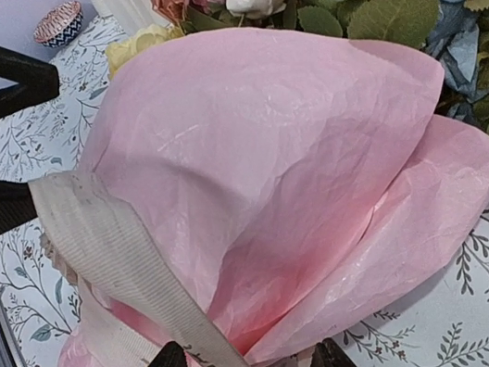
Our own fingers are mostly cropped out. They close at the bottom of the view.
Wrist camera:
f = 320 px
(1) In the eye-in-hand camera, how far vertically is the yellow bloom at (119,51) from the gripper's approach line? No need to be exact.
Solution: Moving 95 mm up aligns it.
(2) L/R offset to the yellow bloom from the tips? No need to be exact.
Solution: Roughly 100 mm left.
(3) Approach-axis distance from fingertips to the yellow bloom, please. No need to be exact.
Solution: 183 mm more.
